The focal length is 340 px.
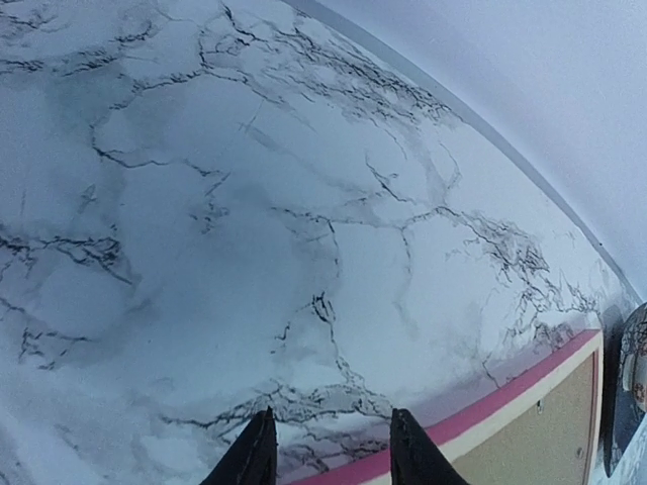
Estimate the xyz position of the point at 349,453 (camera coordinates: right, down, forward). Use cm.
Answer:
(0.9, 9.5, 14.0)

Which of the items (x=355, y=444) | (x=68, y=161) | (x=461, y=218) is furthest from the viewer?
(x=461, y=218)

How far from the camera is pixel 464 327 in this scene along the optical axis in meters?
0.182

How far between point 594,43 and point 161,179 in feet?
0.825

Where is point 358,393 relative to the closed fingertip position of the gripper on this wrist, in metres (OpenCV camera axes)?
(0.012, 0.013, 0.053)

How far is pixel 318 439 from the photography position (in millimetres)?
135

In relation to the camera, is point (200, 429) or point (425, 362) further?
point (425, 362)

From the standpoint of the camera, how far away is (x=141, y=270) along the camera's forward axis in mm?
113

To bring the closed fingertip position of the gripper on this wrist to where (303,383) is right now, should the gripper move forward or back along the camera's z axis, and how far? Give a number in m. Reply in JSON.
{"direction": "forward", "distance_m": 0.043}

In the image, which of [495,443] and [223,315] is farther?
[495,443]

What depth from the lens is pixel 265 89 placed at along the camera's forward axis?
0.479ft

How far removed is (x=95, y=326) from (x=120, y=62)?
0.368ft

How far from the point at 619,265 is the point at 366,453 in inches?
16.87

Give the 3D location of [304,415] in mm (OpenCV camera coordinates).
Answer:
(-11, 71, 134)

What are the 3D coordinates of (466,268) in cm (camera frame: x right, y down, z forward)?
(8.0, 1.1, 18.9)

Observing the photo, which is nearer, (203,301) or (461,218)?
(203,301)

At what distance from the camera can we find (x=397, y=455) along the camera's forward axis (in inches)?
3.10

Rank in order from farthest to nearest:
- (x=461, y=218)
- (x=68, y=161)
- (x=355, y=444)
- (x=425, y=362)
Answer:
(x=461, y=218) > (x=425, y=362) > (x=355, y=444) > (x=68, y=161)

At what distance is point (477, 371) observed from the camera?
18.4cm

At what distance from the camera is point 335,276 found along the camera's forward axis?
0.490 ft

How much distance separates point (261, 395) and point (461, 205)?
152mm

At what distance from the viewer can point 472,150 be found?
0.684ft

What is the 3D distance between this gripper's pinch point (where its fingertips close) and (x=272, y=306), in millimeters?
57

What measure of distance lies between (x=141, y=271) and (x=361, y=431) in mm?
119

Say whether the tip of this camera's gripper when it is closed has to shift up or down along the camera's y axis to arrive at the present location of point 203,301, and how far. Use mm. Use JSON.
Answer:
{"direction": "up", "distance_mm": 33}

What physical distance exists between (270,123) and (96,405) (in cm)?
13.8

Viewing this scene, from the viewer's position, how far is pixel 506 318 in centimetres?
20.2
